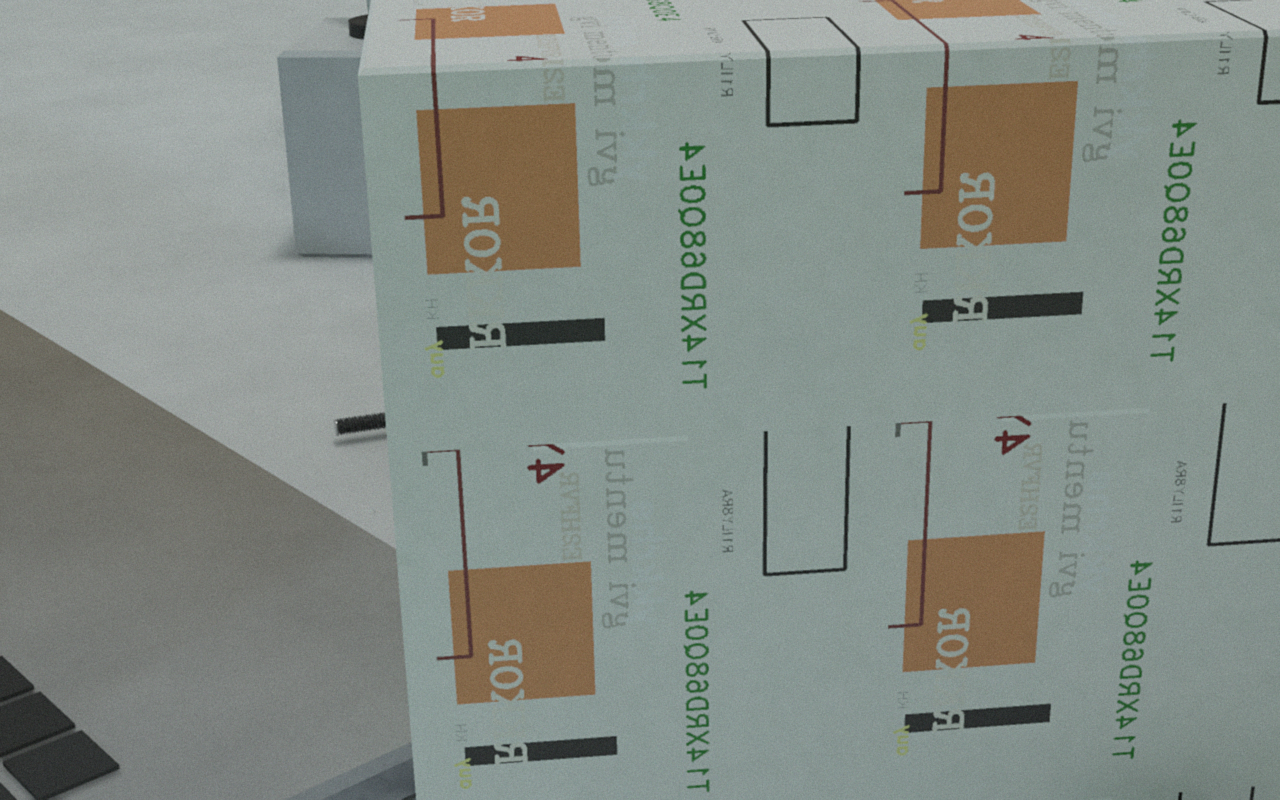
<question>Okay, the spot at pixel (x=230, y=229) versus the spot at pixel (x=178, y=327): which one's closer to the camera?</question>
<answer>the spot at pixel (x=178, y=327)</answer>
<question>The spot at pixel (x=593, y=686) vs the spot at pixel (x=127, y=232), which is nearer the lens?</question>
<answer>the spot at pixel (x=593, y=686)</answer>
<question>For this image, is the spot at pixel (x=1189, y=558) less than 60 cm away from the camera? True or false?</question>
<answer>true</answer>
